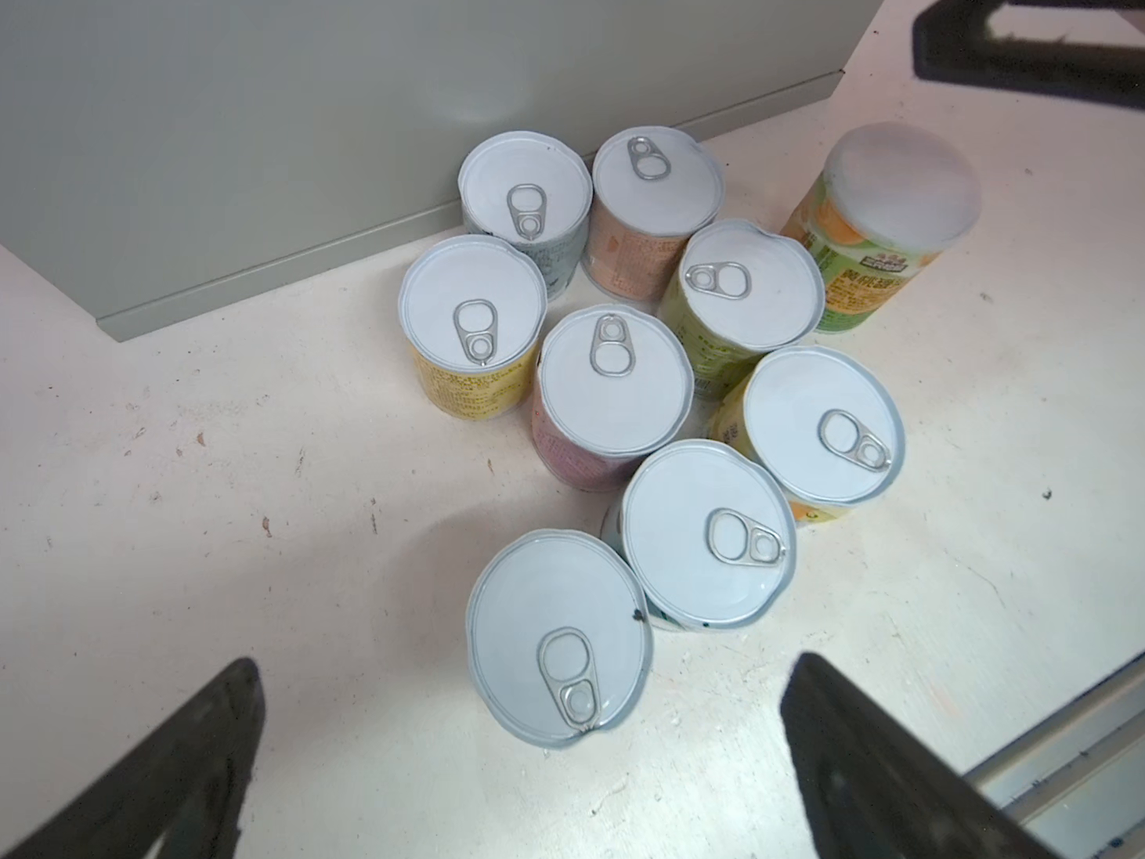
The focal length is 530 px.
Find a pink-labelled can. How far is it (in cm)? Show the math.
Position in the image: (615, 369)
Opposite edges: (549, 335), (656, 449)
Size in pixels = sqrt((656 - 549)^2 + (449 - 335)^2) = 156 px
True size: about 7.2 cm
Distance = focal length * true size / size in pixels = 530 * 7.2 / 156 = 24.5 cm
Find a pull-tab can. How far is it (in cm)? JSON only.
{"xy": [808, 417], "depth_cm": 24.7}
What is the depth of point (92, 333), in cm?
32.0
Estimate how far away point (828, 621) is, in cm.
27.1
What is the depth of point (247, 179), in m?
0.267
